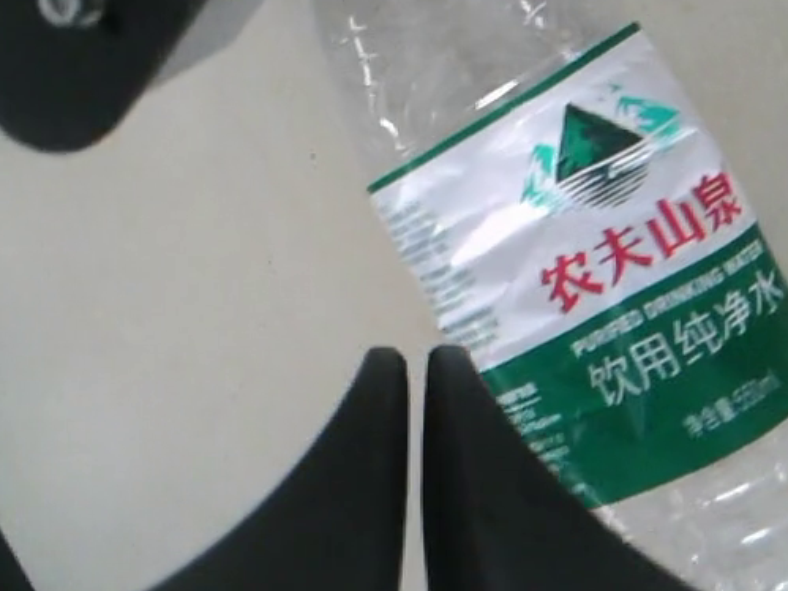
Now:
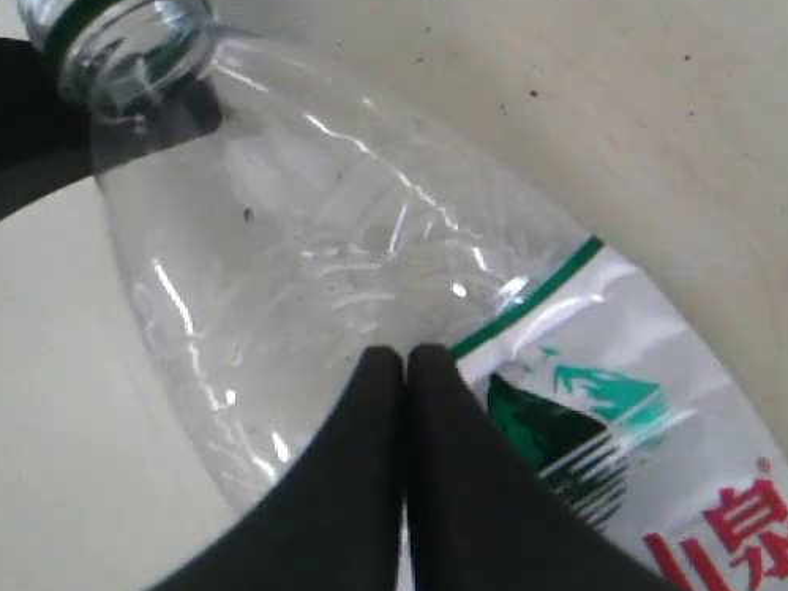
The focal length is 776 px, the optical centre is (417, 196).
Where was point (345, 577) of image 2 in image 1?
on the gripper
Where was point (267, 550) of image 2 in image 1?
on the gripper
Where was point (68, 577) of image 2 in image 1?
[180, 265]
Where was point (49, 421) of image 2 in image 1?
[189, 148]
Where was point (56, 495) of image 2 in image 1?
[182, 203]
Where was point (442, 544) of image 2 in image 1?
on the gripper
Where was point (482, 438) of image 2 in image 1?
on the gripper
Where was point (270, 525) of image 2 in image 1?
on the gripper
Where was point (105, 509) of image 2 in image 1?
[226, 213]
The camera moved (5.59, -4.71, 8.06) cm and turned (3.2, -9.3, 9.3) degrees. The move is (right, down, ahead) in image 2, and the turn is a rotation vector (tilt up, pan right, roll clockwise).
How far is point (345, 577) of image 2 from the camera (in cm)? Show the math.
Match in image 1: it moves with the camera, so can't triangulate
Estimated depth ≈ 6.2 cm
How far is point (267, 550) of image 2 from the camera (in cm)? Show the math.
Match in image 1: it moves with the camera, so can't triangulate
Estimated depth ≈ 6.6 cm
